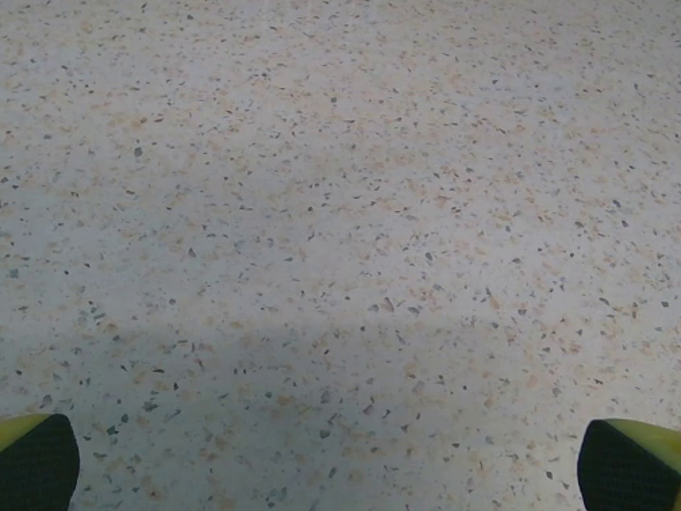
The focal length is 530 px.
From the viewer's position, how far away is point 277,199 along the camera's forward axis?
21.3cm

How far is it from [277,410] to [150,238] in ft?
0.264

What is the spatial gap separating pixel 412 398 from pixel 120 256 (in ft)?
0.372

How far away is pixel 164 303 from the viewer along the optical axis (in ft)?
0.585

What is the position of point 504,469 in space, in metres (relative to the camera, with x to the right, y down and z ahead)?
(0.050, 0.066, 0.163)

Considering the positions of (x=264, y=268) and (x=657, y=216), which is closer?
(x=264, y=268)

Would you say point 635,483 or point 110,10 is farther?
point 110,10

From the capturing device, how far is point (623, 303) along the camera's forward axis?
8.20 inches

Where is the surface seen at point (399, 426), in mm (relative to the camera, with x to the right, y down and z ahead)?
(18, 54, 166)

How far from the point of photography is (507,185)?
0.781 ft

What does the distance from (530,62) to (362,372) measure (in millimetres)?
221

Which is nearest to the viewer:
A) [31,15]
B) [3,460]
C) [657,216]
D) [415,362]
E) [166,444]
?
[3,460]

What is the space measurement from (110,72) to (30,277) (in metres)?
0.117

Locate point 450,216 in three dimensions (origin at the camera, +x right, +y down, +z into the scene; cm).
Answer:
(4.6, -1.6, 22.2)

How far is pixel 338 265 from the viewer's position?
19.8 centimetres

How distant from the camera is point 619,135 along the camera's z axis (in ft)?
0.898

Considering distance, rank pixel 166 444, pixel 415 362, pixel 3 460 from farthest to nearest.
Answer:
pixel 415 362 > pixel 166 444 > pixel 3 460

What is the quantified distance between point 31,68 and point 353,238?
0.173 metres

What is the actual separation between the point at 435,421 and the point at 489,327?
1.68 inches

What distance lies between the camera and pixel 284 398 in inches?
6.50

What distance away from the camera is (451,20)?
318 millimetres

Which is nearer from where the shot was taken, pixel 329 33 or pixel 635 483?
pixel 635 483

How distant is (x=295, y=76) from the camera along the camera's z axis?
0.263m
